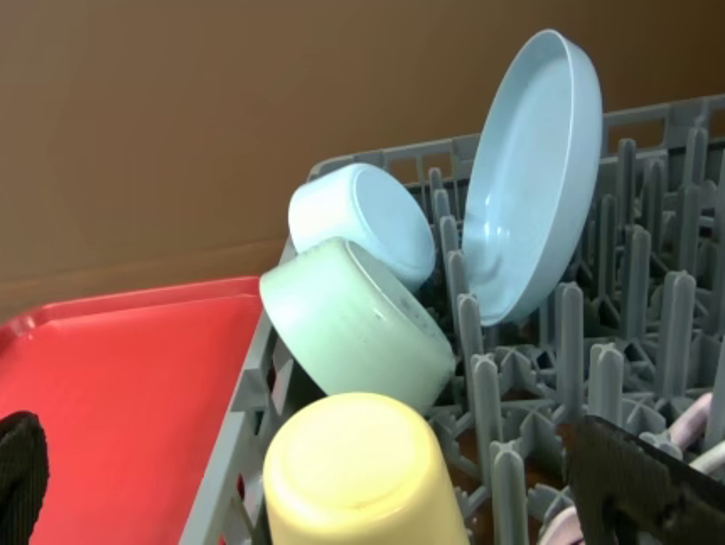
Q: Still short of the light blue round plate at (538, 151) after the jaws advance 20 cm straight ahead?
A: Yep.
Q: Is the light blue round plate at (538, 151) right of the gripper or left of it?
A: Right.
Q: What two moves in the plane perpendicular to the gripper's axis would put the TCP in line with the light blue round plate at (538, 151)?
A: 15.7 cm right, 2.9 cm down.
